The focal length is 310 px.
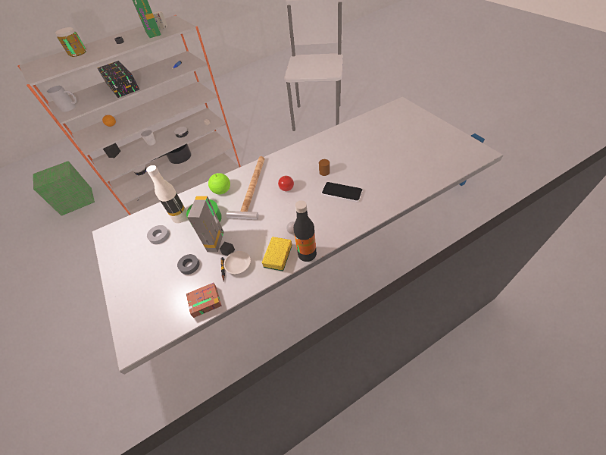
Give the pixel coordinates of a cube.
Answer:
[226, 249]

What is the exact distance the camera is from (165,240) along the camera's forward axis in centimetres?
107.3

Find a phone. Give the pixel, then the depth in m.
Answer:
[342,192], 1.138 m

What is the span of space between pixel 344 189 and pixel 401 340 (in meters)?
0.548

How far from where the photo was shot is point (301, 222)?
2.769ft

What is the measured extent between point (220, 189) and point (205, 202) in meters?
0.234

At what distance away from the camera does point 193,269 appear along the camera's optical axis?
3.196ft

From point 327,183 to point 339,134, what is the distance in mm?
322

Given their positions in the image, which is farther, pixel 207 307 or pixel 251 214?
pixel 251 214

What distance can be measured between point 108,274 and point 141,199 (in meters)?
1.469

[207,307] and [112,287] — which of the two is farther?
[112,287]

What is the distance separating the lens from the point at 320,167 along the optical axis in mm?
1185

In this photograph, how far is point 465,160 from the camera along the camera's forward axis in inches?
47.33

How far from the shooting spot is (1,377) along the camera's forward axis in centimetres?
157.7

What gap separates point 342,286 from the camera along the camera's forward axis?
173.8cm

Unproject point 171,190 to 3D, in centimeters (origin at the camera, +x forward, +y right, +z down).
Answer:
(102.3, -43.4, -12.1)

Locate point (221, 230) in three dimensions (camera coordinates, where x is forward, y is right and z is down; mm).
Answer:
(1053, -277, 9)

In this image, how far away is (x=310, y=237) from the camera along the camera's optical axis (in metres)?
0.886

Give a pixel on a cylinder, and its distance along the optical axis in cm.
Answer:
[324,167], 117.8 cm
